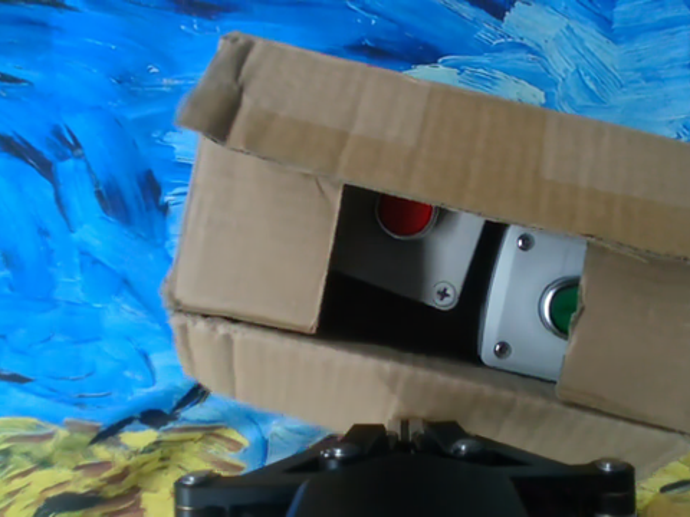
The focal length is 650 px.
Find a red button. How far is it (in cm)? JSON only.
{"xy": [407, 217], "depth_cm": 29.1}
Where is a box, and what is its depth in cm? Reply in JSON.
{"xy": [315, 122], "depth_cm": 22.8}
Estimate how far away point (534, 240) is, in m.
0.31
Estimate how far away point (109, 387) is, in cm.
37.6
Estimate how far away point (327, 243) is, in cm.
24.3
